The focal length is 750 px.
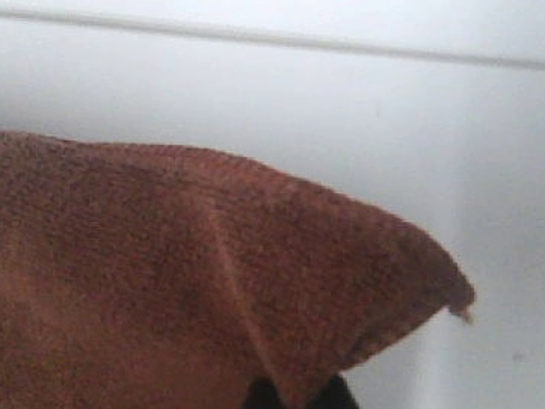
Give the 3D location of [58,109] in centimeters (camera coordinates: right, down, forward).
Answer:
(-6.6, -2.9, 23.6)

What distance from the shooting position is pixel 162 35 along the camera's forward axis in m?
0.24

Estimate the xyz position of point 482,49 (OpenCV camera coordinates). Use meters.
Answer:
(0.064, -0.048, 0.233)

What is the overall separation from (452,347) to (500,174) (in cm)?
5.4

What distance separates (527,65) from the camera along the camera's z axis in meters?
0.23

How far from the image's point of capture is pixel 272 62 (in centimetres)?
23.5

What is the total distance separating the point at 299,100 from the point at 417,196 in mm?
46

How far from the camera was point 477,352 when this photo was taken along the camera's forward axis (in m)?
0.22

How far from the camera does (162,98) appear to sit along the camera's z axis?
9.25 inches

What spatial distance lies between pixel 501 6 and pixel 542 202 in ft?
0.20

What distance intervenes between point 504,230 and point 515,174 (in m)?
0.02

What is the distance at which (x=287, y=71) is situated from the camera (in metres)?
0.23

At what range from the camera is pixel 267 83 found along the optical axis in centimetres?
23.4

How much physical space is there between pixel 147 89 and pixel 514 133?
113 millimetres

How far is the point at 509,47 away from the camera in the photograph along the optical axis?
0.23 meters

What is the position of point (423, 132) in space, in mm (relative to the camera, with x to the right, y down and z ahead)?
(46, -22, 229)

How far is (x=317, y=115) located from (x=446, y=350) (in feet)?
0.26

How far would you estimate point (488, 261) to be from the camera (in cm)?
22.2
